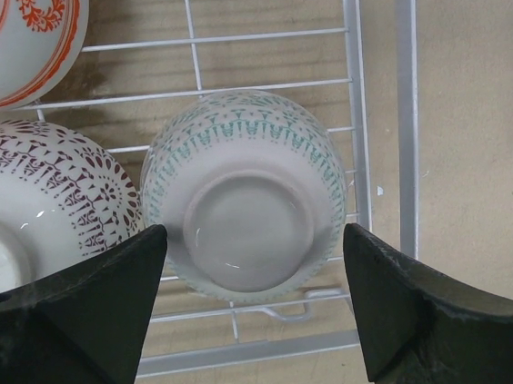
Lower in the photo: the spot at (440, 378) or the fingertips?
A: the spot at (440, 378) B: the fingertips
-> A
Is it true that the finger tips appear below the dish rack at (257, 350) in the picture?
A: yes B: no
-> B
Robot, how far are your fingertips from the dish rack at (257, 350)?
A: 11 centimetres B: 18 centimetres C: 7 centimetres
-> A
